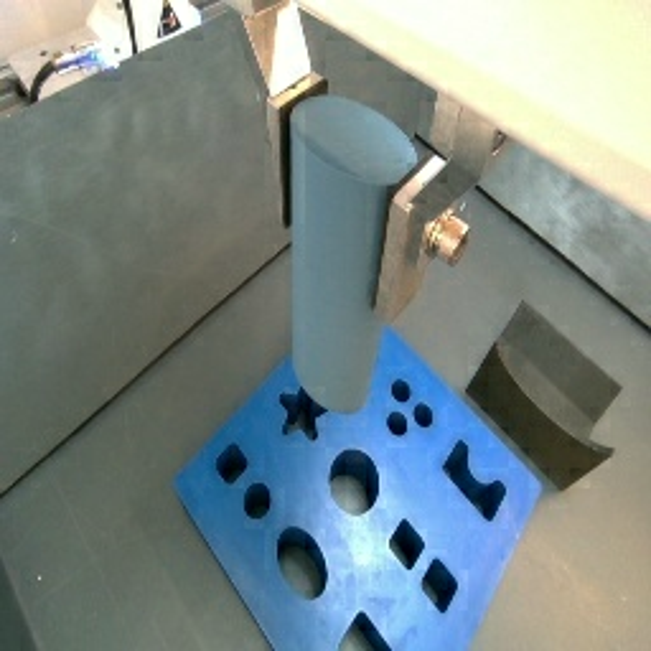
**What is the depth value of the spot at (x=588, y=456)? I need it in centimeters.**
About 35.5 centimeters.

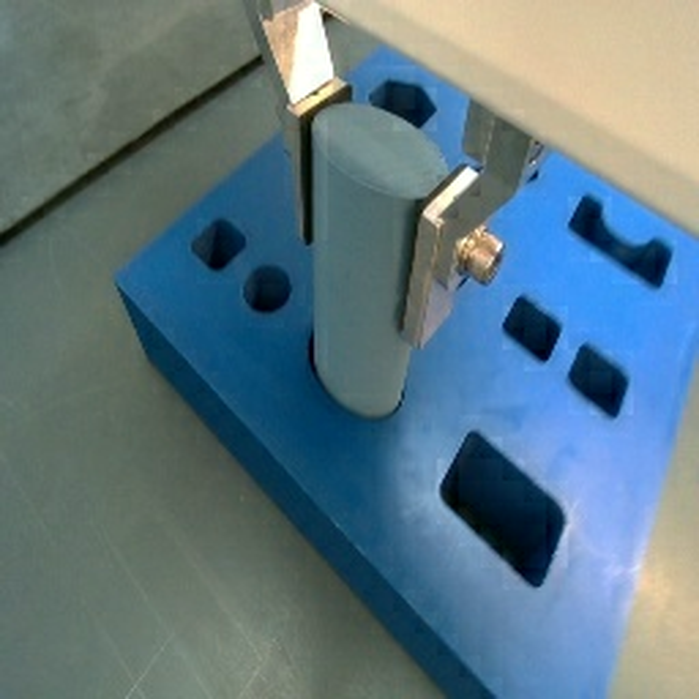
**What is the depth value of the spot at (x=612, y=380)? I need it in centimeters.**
About 19.4 centimeters.

